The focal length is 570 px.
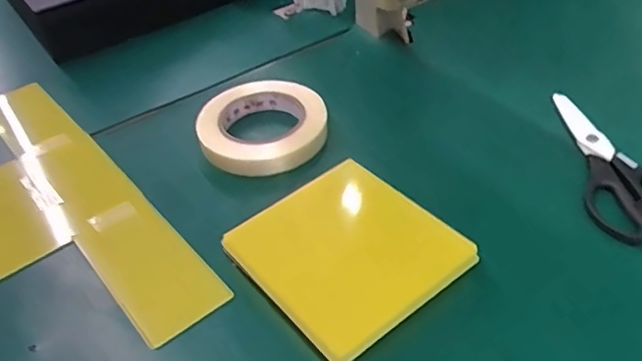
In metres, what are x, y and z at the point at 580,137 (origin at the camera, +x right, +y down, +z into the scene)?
(0.229, -0.038, 0.507)

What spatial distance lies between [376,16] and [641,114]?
47.0 cm

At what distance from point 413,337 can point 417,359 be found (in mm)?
16

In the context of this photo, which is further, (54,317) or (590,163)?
(590,163)

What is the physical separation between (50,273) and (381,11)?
424 millimetres

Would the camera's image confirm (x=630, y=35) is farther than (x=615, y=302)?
Yes

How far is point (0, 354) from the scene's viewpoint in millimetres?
388

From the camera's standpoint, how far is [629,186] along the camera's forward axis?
1.509 ft

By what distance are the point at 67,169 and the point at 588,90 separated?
2.299 feet

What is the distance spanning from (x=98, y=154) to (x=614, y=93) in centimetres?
71.1

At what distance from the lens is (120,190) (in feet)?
1.806

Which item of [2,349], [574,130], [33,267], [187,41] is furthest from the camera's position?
[187,41]

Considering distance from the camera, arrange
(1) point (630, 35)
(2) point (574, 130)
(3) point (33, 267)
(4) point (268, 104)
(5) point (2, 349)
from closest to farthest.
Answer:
1. (5) point (2, 349)
2. (3) point (33, 267)
3. (2) point (574, 130)
4. (4) point (268, 104)
5. (1) point (630, 35)

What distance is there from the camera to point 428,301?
1.293 ft

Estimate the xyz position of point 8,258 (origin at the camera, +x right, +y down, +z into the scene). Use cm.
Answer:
(-29.0, 7.3, 53.2)

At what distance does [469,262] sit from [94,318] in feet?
0.889

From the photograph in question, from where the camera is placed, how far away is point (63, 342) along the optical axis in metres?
0.400

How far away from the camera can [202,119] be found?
1.753 feet

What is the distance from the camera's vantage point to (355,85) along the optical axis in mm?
683

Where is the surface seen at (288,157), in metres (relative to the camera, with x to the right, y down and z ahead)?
(-0.029, -0.020, 0.504)

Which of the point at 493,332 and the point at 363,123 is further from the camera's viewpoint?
the point at 363,123

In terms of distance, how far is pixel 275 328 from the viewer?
0.391 metres

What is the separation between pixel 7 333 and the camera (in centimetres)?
39.9
